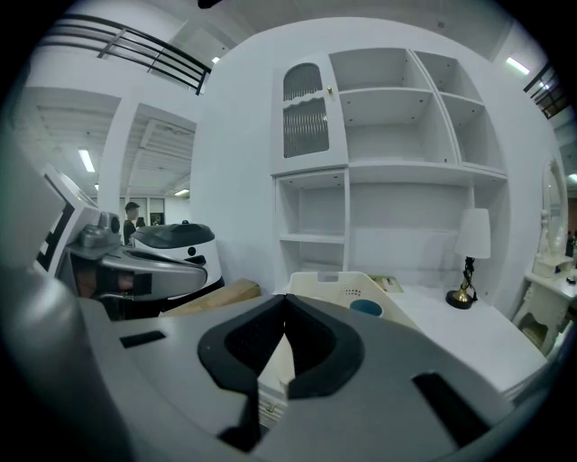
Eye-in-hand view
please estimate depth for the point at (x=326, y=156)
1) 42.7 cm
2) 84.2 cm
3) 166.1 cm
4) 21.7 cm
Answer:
1
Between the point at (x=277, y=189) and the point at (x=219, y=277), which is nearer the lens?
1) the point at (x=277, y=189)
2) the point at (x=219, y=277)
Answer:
1
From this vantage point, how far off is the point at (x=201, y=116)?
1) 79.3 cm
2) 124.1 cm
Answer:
2
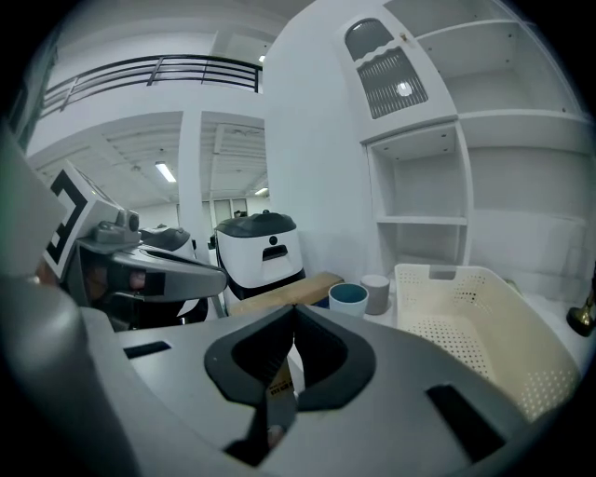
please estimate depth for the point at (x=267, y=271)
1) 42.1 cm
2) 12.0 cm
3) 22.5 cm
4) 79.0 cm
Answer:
4
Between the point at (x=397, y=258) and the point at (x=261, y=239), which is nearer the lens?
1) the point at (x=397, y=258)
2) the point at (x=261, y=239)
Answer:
1
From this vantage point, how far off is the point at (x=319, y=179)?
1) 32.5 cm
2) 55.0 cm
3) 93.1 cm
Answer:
3
